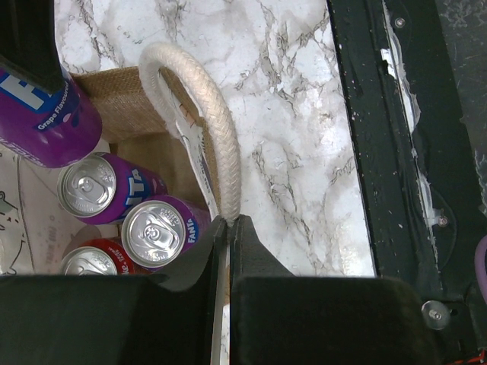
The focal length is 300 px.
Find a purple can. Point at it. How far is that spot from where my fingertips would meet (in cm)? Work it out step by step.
Where the fingertips would meet: at (231, 223), depth ≈ 14.9 cm
Purple can: at (102, 186), depth ≈ 24.9 cm
Ahead = object depth − fingertip depth = 24.9 − 14.9 = 10.0 cm
Right of the fingertips ≈ -11.4 cm
Down from the fingertips ≈ -1.8 cm
Total distance = √(ahead² + right² + down²) = √(10.0² + (-11.4)² + (-1.8)²) = 15.3 cm
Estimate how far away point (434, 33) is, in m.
0.352
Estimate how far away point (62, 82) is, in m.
0.175
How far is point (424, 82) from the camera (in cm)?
34.6
